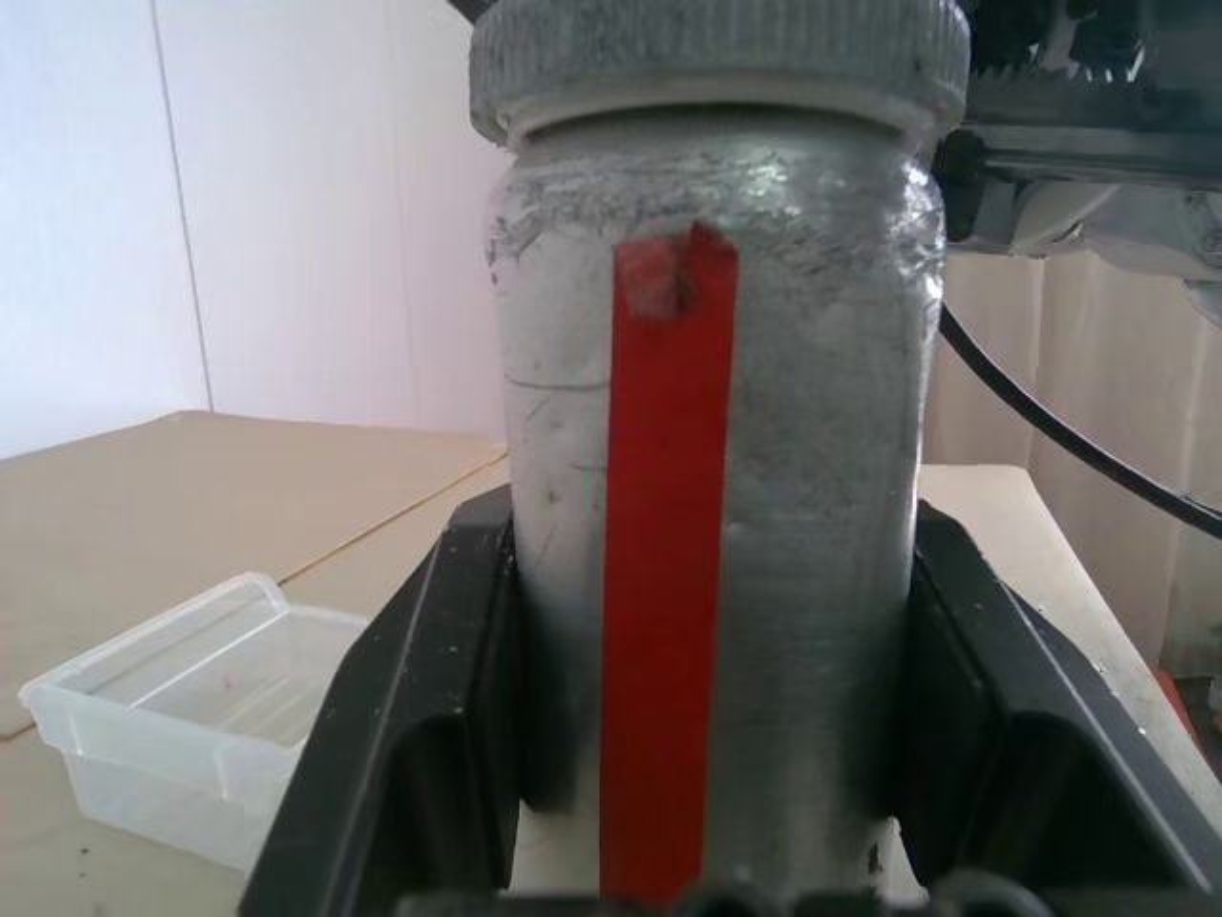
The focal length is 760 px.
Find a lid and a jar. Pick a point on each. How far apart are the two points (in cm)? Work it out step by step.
Lid: at (720, 63), depth ≈ 5.5 cm
Jar: at (713, 516), depth ≈ 6.0 cm
Gap in the image plane ≈ 3.4 cm
Depth gap = 6.0 - 5.5 = 0.5 cm
Straight-line distance = sqrt(gap in the image plane^2 + depth gap^2) = sqrt(3.4^2 + 0.5^2) = 3.4 cm
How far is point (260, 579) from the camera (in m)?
0.280
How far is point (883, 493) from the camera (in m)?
0.063
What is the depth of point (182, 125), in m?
0.742
